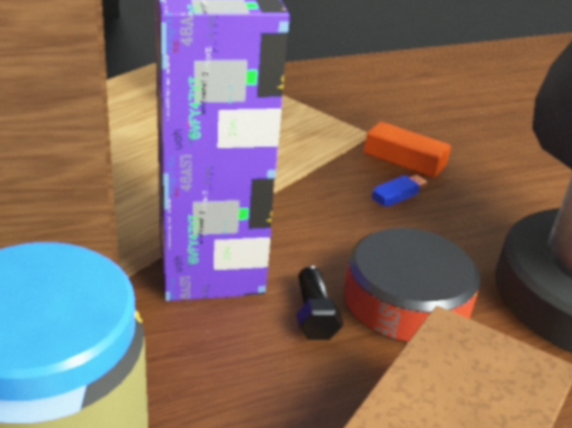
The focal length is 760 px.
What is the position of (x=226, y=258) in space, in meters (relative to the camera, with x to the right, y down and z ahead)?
(-0.038, 0.029, 0.487)

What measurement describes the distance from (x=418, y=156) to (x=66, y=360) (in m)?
0.46

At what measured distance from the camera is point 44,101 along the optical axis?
311 millimetres

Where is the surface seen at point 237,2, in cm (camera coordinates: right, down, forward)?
(-2.6, -11.3, 40.9)

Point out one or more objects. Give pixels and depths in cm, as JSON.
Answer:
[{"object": "block", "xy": [406, 149], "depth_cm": 65.5}, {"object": "jar", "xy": [44, 396], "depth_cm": 24.9}]

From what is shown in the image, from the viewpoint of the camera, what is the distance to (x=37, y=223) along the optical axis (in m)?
0.34

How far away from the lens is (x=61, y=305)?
26.8cm

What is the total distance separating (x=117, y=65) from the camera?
240.7 cm

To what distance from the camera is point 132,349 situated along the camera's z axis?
27.7 cm

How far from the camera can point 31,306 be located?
26.6 cm

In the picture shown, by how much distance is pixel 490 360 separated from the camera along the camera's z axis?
1.280ft

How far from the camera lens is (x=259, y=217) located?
18.62 inches
